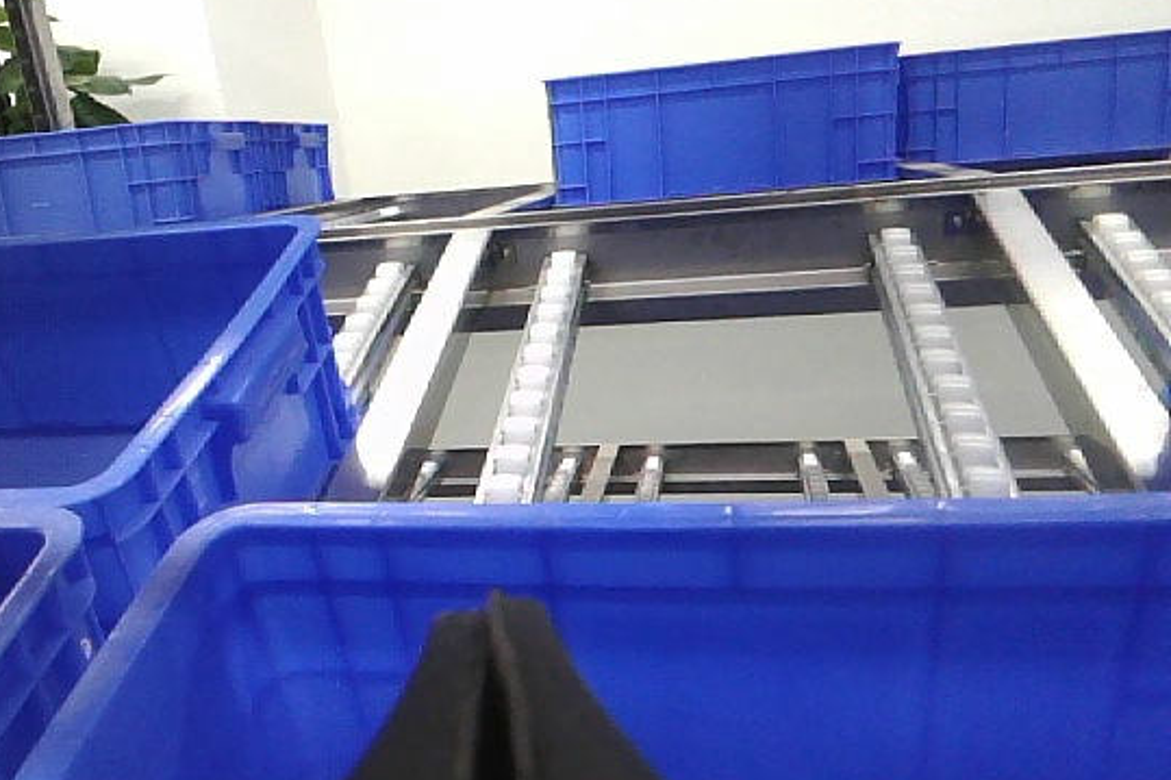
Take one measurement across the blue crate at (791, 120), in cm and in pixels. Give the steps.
Actual size ≈ 37.9 cm
Edge pixels: (555, 143), (894, 110)
Size in the image = √((894 − 555)² + (143 − 110)²) = 341 px
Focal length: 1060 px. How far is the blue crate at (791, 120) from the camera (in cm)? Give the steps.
Depth = focal length × actual size ÷ size in the image = 1060 × 37.9 ÷ 341 = 117.8 cm
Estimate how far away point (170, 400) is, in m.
0.507
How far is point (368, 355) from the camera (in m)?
0.880
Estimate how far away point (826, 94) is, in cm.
119.6
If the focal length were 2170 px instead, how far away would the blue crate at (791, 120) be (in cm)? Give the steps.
Depth = focal length × actual size ÷ size in the image = 2170 × 37.9 ÷ 341 = 241.2 cm
